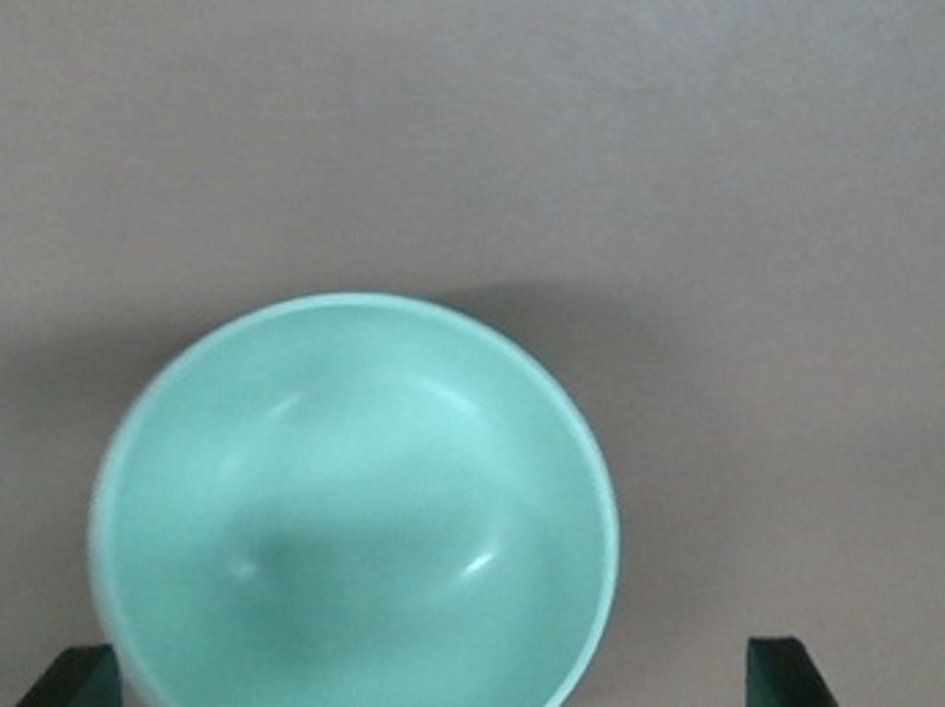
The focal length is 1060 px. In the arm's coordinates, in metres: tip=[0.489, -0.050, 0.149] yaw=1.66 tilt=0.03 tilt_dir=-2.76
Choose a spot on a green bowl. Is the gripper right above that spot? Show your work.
Green bowl: pixel (354, 532)
Where the gripper would land: (467, 436)
Error right in the image ≈ -0.034 m
Error up in the image ≈ -0.029 m
Image right, in the arm's axes = (cos(yaw), sin(yaw)) = (cos(1.66), sin(1.66)) = (-0.089, 0.996)
Image up, in the arm's axes = (-sin(yaw), cos(yaw)) = (-0.996, -0.089)
Move = error right × image right + error up × image up = -0.034 × (-0.089, 0.996) + (-0.029) × (-0.996, -0.089) = (0.032, -0.031) m
Target = tip + move = (0.489, -0.050) + (0.032, -0.031) = (0.521, -0.081) m
Distance to move = √(0.032² + (-0.031)²) = 0.045 m
Lined up (within 0.02 m)? 0.045 ≥ 0.02, so no
